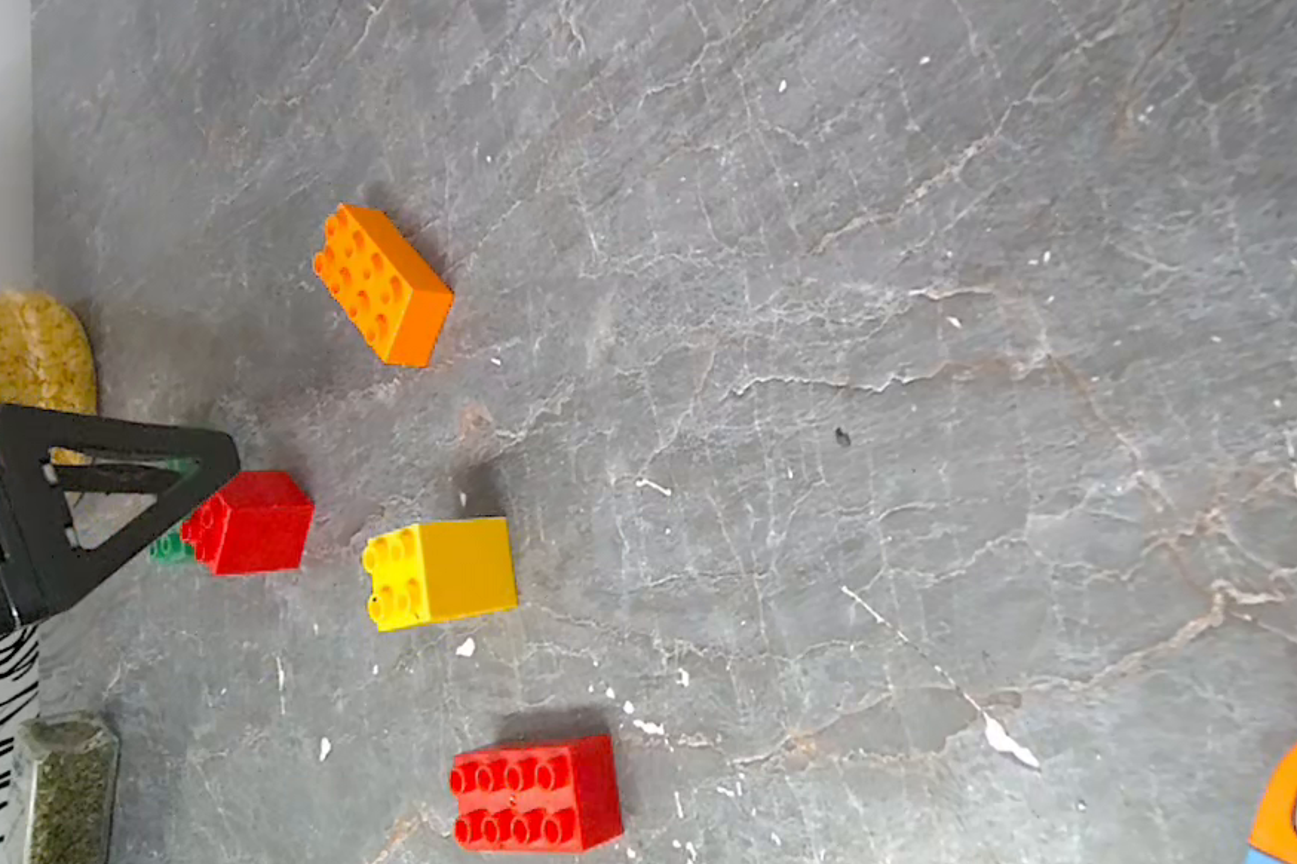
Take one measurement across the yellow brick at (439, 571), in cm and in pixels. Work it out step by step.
True size ~ 4.8 cm
Opposite edges: (371, 582), (511, 561)
Apparent size = sqrt((511 - 371)**2 + (582 - 561)**2) = 142 px
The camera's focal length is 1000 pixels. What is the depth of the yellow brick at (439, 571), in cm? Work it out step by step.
Depth = focal length * true size / apparent size = 1000 * 4.8 / 142 = 33.8 cm
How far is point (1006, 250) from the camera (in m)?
0.252
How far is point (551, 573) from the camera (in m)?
0.356
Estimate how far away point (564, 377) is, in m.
0.351
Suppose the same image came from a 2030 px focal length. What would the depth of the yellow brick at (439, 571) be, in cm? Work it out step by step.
Depth = focal length * true size / apparent size = 2030 * 4.8 / 142 = 68.6 cm
